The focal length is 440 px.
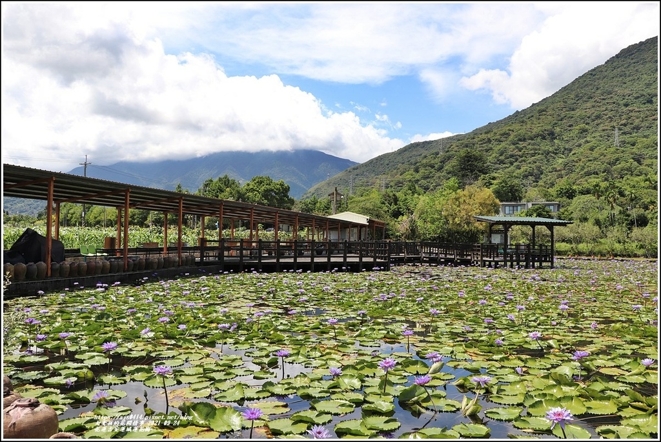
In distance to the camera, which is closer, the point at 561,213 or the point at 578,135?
the point at 561,213

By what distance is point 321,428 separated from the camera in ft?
7.85

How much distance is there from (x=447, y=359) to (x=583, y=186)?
5867 centimetres

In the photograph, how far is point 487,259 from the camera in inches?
803

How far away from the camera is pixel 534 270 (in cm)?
1741

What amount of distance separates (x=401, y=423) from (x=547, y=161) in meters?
77.1

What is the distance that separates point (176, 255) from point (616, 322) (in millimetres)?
11724

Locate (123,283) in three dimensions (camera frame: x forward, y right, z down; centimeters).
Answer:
(1065, -495, 150)

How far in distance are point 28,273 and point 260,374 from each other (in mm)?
7429

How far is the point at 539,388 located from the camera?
3.27 meters

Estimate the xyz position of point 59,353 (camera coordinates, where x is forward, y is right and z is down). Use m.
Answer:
(4.24, -2.58, 1.27)

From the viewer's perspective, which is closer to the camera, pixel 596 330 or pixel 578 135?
pixel 596 330

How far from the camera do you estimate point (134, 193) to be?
39.7ft

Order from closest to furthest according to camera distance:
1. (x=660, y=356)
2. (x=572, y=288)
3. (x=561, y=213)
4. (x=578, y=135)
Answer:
(x=660, y=356)
(x=572, y=288)
(x=561, y=213)
(x=578, y=135)

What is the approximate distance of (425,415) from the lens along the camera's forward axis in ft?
9.52

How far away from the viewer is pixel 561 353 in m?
4.34

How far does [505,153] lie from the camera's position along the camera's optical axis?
76.8 metres

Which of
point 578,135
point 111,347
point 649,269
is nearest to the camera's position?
point 111,347

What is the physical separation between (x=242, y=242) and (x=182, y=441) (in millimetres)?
12956

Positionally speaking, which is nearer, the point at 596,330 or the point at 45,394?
the point at 45,394

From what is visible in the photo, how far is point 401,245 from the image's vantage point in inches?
868

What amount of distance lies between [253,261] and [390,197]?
49.4 meters

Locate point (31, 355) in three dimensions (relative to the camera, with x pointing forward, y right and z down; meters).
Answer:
(4.07, -2.73, 1.23)
